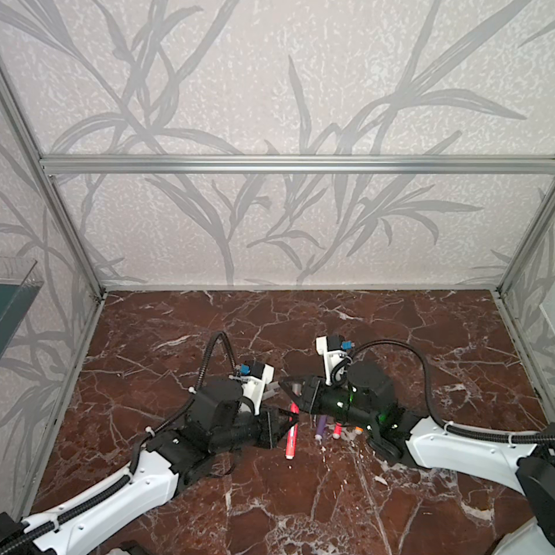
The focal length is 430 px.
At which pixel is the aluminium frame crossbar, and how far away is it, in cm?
(54, 166), 95.5 cm
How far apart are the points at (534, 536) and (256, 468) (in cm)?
52.5
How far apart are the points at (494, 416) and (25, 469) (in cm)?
106.0
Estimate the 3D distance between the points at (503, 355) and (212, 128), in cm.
89.2
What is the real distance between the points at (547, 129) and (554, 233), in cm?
26.2
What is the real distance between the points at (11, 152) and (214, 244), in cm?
48.7
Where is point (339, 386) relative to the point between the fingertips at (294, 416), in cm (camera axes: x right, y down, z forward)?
7.8, -6.2, -4.4
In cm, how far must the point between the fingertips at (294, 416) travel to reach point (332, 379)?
11.0
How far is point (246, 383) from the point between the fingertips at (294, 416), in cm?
12.7
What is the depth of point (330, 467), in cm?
90.4
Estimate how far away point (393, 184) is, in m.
1.036
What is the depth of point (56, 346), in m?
1.080
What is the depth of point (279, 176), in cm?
101.3
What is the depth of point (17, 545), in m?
0.414
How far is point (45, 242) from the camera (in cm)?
102.1
